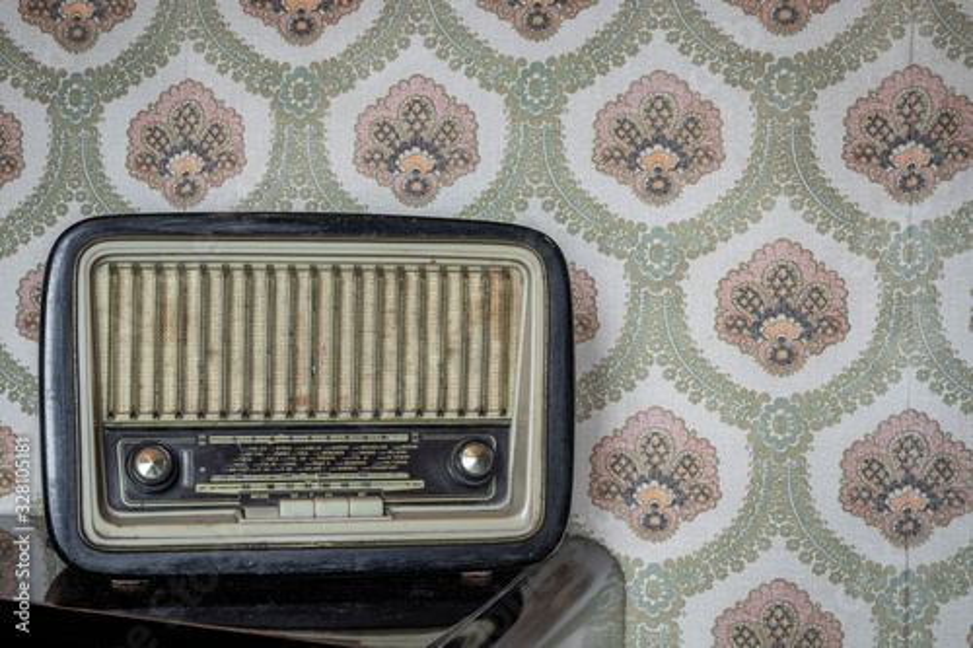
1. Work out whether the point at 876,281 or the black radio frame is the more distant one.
the point at 876,281
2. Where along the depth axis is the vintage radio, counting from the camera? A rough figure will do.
84 centimeters
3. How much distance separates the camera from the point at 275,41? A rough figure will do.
95 centimeters
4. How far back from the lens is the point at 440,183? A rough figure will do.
97 centimeters
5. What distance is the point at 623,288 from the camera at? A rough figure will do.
98 centimeters
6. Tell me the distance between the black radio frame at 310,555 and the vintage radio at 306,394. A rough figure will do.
12 centimeters
